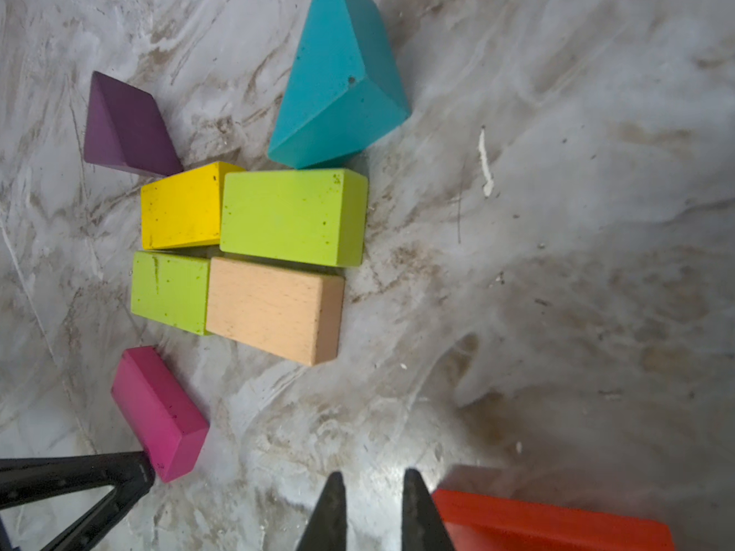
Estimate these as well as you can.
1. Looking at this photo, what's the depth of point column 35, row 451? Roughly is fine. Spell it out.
twenty-nine centimetres
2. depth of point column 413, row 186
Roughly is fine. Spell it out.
twelve centimetres
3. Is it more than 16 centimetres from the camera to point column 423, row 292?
no
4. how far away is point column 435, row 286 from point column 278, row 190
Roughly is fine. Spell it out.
six centimetres
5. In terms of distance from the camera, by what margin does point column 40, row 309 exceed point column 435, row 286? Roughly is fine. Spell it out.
seventeen centimetres
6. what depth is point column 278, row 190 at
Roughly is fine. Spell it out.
thirteen centimetres
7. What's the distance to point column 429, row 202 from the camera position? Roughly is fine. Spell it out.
twelve centimetres
